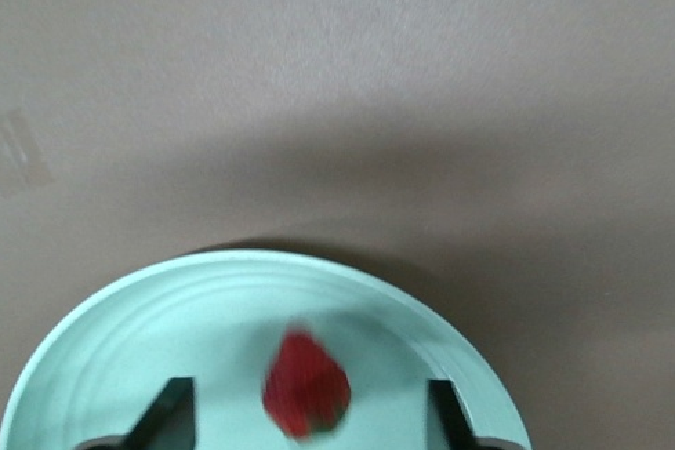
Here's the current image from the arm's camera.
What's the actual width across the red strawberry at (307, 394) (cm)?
Probably around 3.1 cm.
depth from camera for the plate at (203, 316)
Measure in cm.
Maybe 19.9 cm.
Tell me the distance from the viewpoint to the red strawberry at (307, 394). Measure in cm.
Estimated at 18.1 cm.
